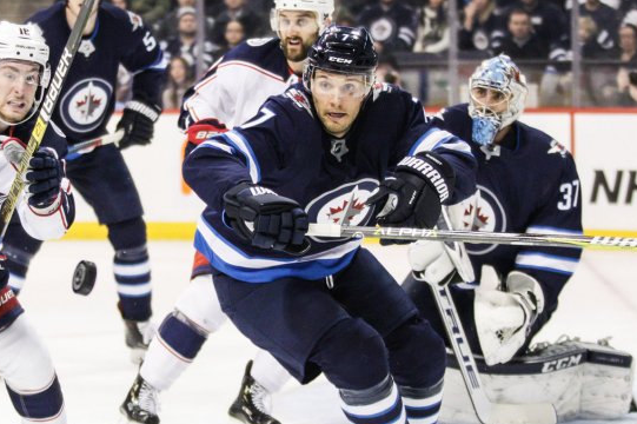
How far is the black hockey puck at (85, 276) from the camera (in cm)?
667.6
